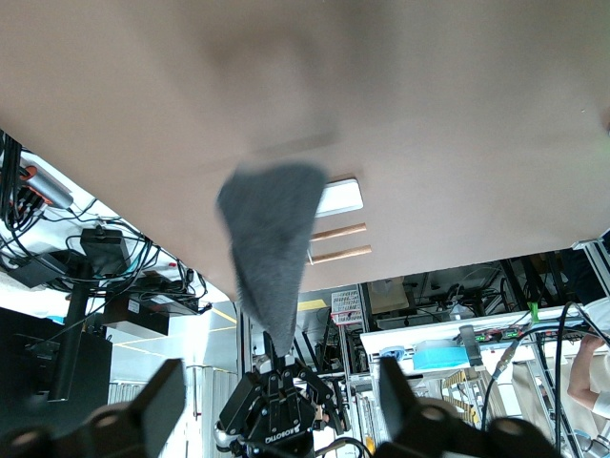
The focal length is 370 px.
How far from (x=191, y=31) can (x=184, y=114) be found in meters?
0.13

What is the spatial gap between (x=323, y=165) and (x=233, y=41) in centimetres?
27.2

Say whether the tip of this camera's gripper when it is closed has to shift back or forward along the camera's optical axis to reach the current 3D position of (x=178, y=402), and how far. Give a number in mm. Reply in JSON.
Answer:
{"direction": "back", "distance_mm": 20}

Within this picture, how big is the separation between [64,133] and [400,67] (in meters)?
0.49

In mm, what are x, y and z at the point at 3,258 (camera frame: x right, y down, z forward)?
(-678, 62, 815)

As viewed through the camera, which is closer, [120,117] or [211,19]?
[211,19]

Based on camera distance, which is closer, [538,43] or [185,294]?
[538,43]

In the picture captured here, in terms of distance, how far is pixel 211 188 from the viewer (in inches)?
27.06

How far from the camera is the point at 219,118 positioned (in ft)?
1.76

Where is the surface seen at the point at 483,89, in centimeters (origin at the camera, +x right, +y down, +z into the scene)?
(25.7, -20.6, 53.3)

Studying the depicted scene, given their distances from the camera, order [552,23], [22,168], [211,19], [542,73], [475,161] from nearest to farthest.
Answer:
1. [211,19]
2. [552,23]
3. [542,73]
4. [22,168]
5. [475,161]

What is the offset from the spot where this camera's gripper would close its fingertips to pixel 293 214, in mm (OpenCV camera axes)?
(-5, -78, 246)

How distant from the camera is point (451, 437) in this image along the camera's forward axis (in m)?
0.10

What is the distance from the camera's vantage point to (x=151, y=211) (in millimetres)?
735

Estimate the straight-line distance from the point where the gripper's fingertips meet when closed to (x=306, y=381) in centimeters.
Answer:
35.4

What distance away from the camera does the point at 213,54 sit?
1.469 ft

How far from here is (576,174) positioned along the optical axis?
758 millimetres

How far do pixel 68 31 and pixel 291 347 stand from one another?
0.43 meters

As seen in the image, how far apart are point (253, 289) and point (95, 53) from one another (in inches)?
13.23

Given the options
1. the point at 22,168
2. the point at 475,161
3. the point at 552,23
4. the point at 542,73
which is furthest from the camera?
the point at 475,161

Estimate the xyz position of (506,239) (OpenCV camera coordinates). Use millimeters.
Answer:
(555, 26, 1021)

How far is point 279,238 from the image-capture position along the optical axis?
39.9 cm

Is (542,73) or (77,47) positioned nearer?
(77,47)

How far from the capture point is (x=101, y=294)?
3.409 feet

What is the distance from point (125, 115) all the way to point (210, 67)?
152 mm

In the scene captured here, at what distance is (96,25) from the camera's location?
404 millimetres

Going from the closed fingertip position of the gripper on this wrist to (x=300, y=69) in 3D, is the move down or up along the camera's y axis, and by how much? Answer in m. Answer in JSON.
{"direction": "up", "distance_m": 0.269}
